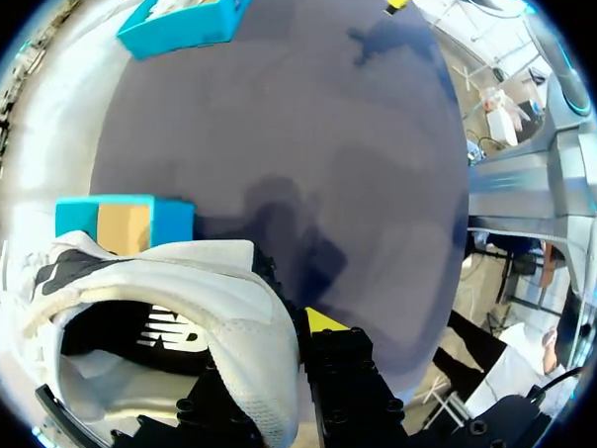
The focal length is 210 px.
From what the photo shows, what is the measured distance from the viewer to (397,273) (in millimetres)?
401

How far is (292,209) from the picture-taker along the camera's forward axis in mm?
374

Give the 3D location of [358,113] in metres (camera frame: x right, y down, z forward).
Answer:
(0.126, -0.230, 0.380)

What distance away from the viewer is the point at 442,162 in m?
0.404

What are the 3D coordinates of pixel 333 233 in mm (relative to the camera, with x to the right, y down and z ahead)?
(65, 18, 384)

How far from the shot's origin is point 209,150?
355 mm

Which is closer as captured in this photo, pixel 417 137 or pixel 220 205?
pixel 220 205

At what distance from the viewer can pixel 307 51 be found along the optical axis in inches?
14.30

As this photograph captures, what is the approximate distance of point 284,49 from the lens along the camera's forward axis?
1.174 feet

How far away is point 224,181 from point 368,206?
0.897 feet

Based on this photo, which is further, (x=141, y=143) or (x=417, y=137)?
(x=417, y=137)

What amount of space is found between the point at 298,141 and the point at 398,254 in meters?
0.302

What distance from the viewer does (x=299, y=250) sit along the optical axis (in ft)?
1.243

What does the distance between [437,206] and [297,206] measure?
12.81 inches

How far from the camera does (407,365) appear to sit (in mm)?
423

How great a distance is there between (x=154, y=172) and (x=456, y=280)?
0.759 m
